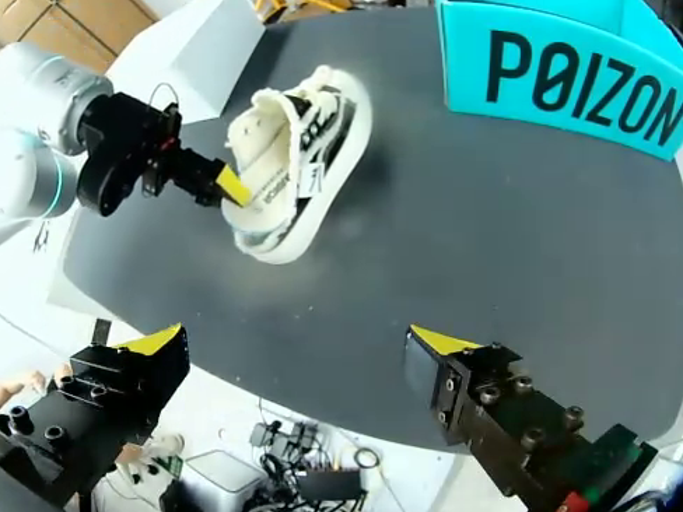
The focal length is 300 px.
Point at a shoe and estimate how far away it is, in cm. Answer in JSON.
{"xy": [298, 141], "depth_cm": 26.0}
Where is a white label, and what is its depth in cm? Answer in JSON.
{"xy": [314, 169], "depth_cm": 29.2}
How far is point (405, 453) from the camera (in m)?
0.661
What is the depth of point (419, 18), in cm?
40.7
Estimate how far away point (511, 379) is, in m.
0.055
